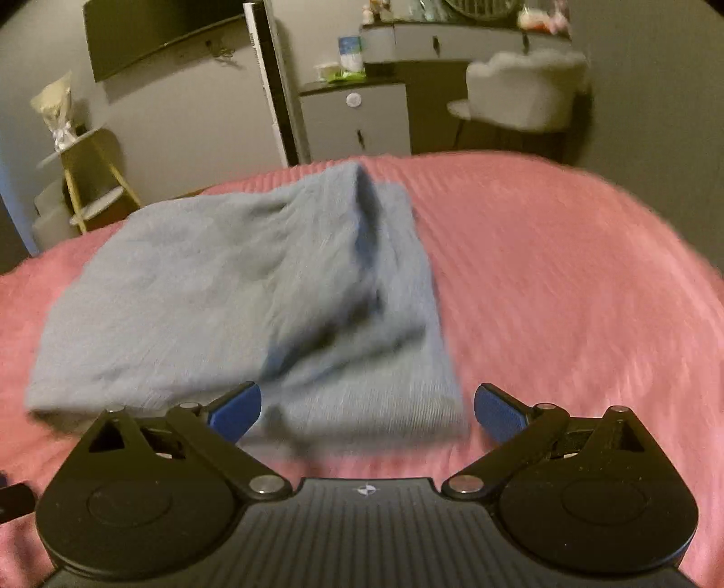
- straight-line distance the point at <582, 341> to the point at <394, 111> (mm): 1241
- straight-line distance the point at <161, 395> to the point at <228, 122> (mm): 1827
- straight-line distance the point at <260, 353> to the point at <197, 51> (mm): 1881
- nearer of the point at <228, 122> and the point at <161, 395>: point at <161, 395>
